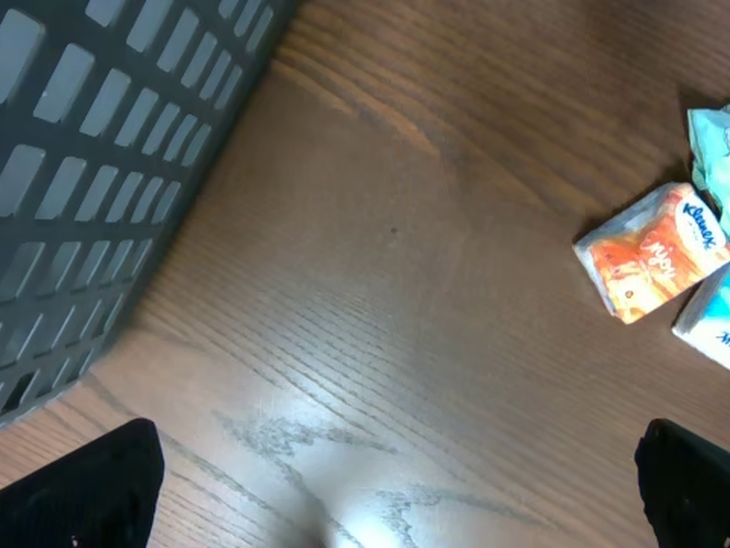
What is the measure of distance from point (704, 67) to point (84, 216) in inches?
13.79

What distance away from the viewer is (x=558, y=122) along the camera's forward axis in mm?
300

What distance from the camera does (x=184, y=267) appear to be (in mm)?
331

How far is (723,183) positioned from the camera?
0.26m

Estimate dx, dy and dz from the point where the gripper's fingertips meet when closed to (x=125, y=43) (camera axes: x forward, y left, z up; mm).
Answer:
(85, 90, 116)

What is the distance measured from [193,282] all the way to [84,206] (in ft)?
0.41

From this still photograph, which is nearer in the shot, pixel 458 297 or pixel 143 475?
pixel 143 475

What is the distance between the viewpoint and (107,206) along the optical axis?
226mm

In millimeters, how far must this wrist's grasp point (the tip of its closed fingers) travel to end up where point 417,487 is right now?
246

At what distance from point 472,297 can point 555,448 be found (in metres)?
0.11

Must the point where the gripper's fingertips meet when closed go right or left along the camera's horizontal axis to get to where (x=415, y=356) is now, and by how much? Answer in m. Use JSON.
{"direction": "right", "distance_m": 0.028}

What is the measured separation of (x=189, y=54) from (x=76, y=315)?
0.14 metres

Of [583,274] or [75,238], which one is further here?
[583,274]

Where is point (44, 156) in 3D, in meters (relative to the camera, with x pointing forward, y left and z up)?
(0.173, 0.108, 0.040)

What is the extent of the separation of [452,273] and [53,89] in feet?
0.73

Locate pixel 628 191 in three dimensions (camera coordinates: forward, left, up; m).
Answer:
(0.296, -0.164, 0.051)

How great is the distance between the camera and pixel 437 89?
0.31 metres

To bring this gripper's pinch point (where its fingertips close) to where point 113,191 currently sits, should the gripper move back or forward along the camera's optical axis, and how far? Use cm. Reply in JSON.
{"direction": "forward", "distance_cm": 12.9}

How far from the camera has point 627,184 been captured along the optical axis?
0.30m

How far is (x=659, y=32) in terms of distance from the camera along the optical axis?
292 mm

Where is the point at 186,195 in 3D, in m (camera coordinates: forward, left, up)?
(0.306, 0.108, 0.048)

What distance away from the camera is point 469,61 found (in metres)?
0.31

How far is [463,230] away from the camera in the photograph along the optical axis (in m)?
0.31

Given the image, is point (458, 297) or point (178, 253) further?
point (178, 253)

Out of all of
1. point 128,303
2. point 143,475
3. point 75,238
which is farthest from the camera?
point 128,303

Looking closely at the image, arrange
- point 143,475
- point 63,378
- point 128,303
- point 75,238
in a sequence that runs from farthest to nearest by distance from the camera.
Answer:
point 128,303, point 63,378, point 75,238, point 143,475

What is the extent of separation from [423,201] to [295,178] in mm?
83
